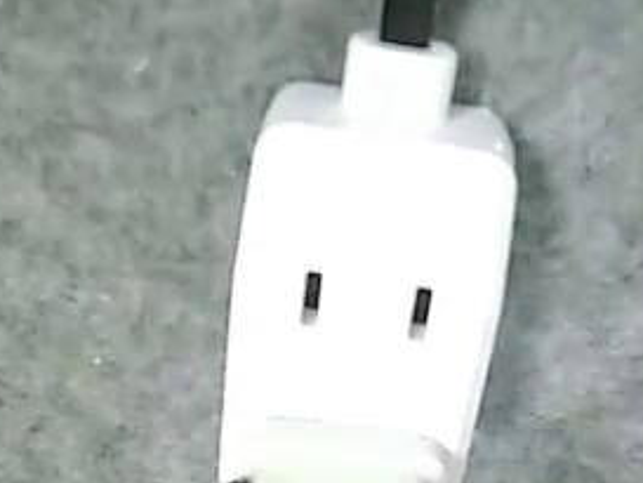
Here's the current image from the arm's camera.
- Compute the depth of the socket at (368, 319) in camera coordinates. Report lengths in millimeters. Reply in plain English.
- Around 112mm.
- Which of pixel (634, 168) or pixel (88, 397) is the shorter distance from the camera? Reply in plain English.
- That would be pixel (634, 168).
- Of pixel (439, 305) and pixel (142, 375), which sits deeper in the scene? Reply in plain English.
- pixel (142, 375)
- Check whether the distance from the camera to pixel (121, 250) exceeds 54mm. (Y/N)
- Y
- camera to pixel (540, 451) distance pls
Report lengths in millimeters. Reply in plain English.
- Roughly 131mm from the viewpoint.
